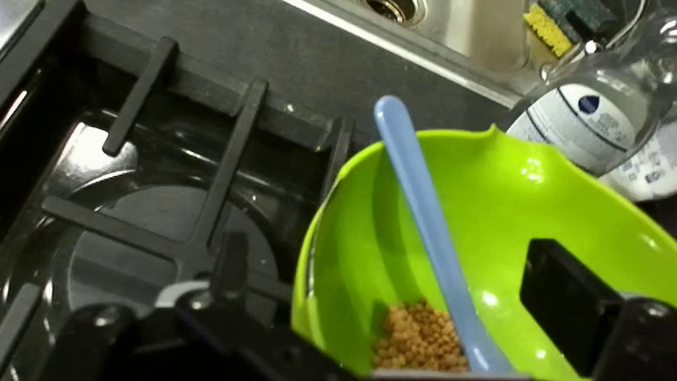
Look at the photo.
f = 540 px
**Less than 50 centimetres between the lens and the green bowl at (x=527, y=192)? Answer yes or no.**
yes

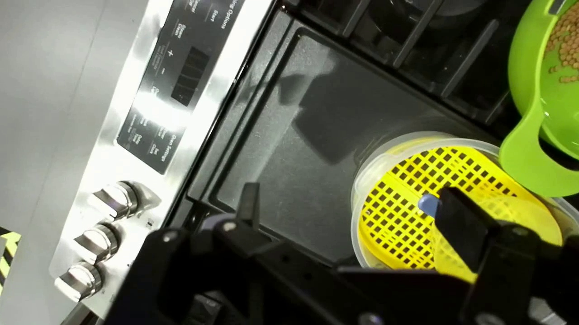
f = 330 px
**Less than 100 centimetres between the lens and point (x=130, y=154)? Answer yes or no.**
yes

